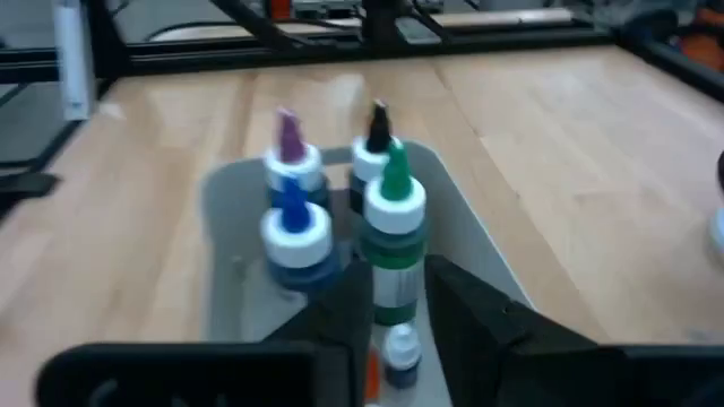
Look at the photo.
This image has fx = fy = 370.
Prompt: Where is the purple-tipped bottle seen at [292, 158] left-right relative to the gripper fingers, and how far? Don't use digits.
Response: Five centimetres left

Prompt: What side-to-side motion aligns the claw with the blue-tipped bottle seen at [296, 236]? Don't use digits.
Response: Four centimetres left

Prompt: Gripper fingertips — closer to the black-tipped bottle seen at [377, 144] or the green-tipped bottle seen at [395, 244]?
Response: The green-tipped bottle

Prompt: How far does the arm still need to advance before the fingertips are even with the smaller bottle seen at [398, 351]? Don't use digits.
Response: Five centimetres

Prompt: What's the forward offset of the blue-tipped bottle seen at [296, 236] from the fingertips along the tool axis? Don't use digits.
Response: Four centimetres

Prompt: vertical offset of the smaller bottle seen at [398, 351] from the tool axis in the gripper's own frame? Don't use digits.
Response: Eight centimetres down

